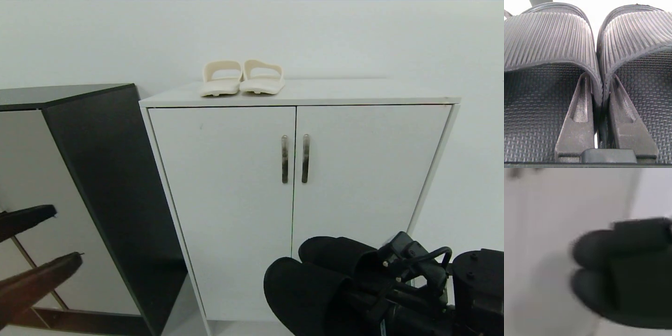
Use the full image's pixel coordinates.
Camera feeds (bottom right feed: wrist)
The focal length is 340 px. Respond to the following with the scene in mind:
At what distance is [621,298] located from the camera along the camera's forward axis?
0.393 m

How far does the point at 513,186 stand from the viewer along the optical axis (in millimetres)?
480

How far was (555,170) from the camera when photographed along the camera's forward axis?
1.745 feet

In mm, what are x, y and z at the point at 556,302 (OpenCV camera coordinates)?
(-72, 116, 753)

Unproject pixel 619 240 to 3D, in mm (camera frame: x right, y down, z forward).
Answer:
(36, -14, 414)

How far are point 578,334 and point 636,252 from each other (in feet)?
1.903

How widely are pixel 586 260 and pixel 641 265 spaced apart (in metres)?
0.070

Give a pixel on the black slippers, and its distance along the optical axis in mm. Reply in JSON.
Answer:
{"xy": [644, 276], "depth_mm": 396}

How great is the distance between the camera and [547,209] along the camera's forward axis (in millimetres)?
564

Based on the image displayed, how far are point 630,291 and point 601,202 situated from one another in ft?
1.057

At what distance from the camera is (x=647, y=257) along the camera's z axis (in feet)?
1.321

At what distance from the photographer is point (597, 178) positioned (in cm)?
62.9

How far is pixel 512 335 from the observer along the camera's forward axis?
69.4 cm

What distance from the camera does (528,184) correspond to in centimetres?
49.9
